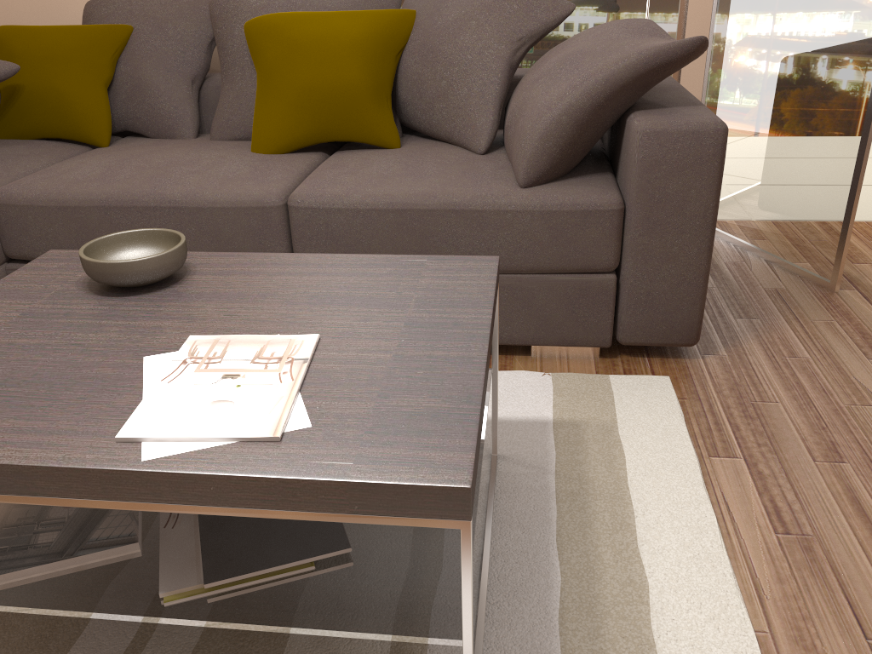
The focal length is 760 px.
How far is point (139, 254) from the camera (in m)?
1.615
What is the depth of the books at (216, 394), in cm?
123.7
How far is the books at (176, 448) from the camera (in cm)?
122.6
